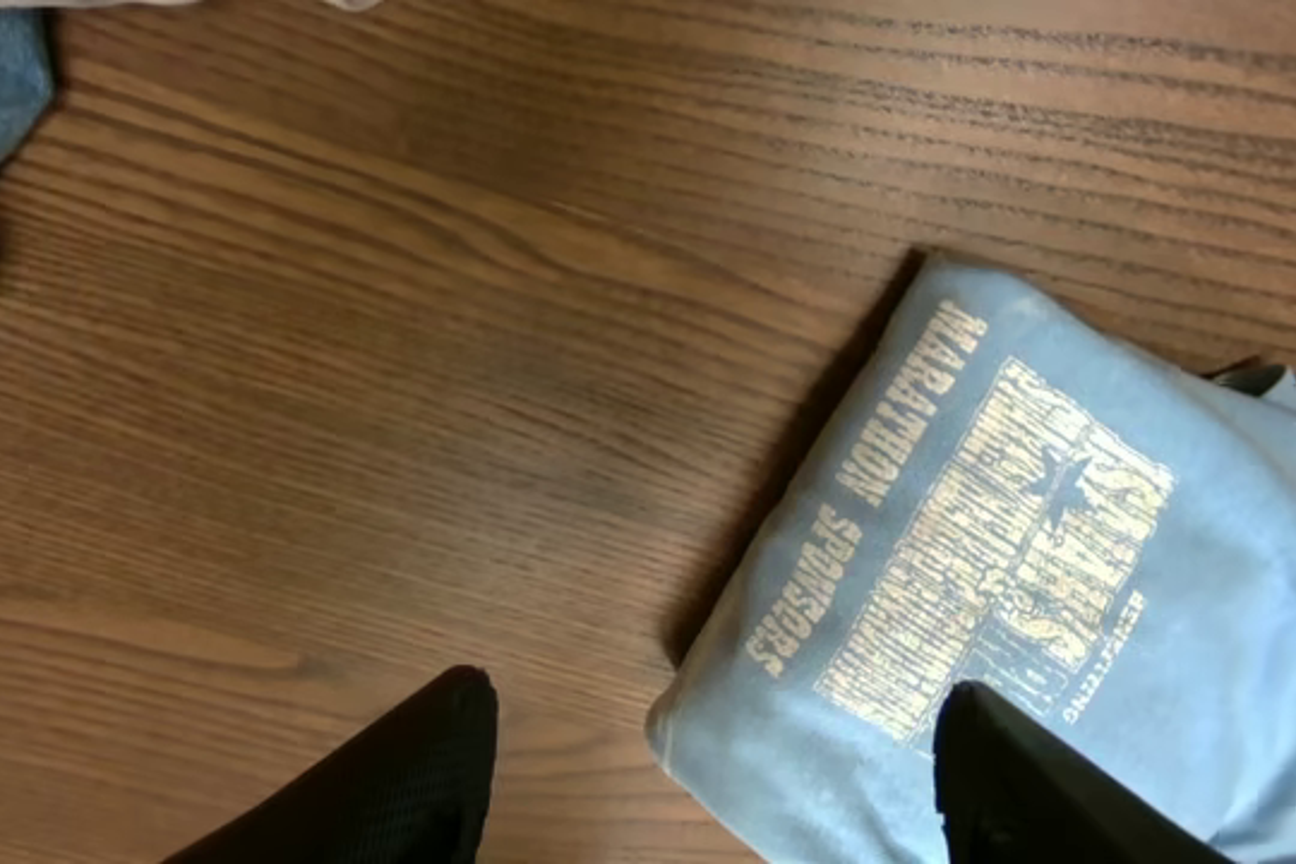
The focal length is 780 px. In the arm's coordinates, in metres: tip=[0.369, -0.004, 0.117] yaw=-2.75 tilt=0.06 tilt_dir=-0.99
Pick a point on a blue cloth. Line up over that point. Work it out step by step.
Blue cloth: pixel (1081, 529)
Spot straight below the gripper: (725, 380)
Error right in the image ≈ 0.084 m
Error up in the image ≈ -0.024 m
Image right, in the arm's axes = (cos(yaw), sin(yaw)) = (cos(-2.75), sin(-2.75)) = (-0.924, -0.382)
Image up, in the arm's axes = (-sin(yaw), cos(yaw)) = (0.382, -0.924)
Move = error right * image right + error up * image up = 0.084 * (-0.924, -0.382) + (-0.024) * (0.382, -0.924) = (-0.087, -0.010) m
New position = tip + move = (0.369, -0.004) + (-0.087, -0.010) = (0.282, -0.014) m
Length of the move = sqrt((-0.087)^2 + (-0.010)^2) = 0.088 m
Lined up to begin with (within 0.02 m)? 0.088 >= 0.02, so no
